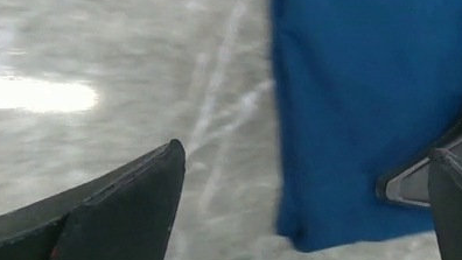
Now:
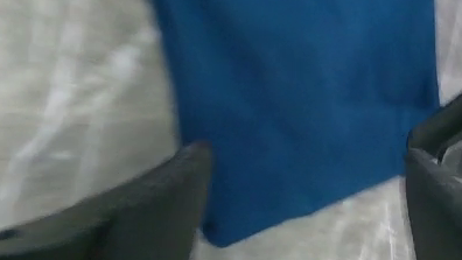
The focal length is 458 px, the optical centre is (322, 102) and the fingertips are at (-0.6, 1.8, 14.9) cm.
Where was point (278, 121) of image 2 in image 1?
[359, 159]
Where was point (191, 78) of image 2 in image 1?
[295, 118]
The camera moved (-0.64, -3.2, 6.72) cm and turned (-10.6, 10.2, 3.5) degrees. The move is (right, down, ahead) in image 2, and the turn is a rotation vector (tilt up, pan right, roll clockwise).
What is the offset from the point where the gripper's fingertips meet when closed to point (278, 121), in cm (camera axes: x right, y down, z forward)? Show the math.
Same point in image 1: (359, 159)
Lens distortion: small
With the camera's turn undone = (359, 159) rotated by (10.6, -10.2, -3.5) degrees = (278, 74)
Parallax in y = 74 - 121 = -47 px
Pixels from centre = 74 - 102 = -28 px
Depth = (focal length * move down - pixels from centre * move ahead) / parallax = (458 * (-3.2) - (-28) * 6.72) / (-47) = (-1465.6 - (-188.16)) / (-47) = -1277.44 / (-47) = 27.2 cm
Right of the camera = (x - centre x) * depth / focal length = (278 - 322) * 27.2 / 458 = -2.6 cm
Down from the camera = (y - centre y) * depth / focal length = (121 - 102) * 27.2 / 458 = 1.1 cm
Offset = (right, down, depth) - fingertips = (-2.6, 1.1, 27.2) - (-0.6, 1.8, 14.9) = (-2.0, -0.7, 12.3) cm
Between the fingers? no
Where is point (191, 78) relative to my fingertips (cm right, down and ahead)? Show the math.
Same point in image 1: (295, 118)
Lens distortion: small
With the camera's turn undone = (295, 118) rotated by (10.6, -10.2, -3.5) degrees = (209, 36)
Parallax in y = 36 - 78 = -42 px
Pixels from centre = 36 - 102 = -66 px
Depth = (focal length * move down - pixels from centre * move ahead) / parallax = (458 * (-3.2) - (-66) * 6.72) / (-42) = (-1465.6 - (-443.52)) / (-42) = -1022.08 / (-42) = 24.3 cm
Right of the camera = (x - centre x) * depth / focal length = (191 - 322) * 24.3 / 458 = -7.0 cm
Down from the camera = (y - centre y) * depth / focal length = (78 - 102) * 24.3 / 458 = -1.3 cm
Offset = (right, down, depth) - fingertips = (-7.0, -1.3, 24.3) - (-0.6, 1.8, 14.9) = (-6.4, -3.1, 9.4) cm
Between the fingers? no
